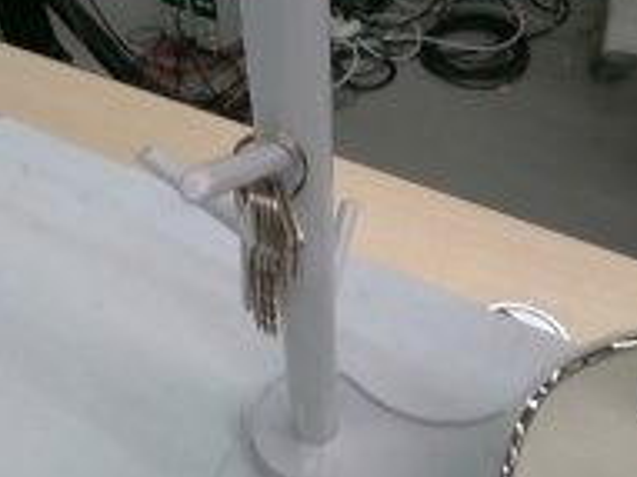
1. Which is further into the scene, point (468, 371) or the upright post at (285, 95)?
Point (468, 371).
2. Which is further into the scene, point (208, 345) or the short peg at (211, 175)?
Point (208, 345).
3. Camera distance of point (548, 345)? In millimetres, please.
About 361 millimetres.
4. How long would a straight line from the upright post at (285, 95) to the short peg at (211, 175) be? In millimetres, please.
About 33 millimetres.
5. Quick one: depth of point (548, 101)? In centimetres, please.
About 144.6 centimetres.
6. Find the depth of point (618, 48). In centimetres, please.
About 142.8 centimetres.
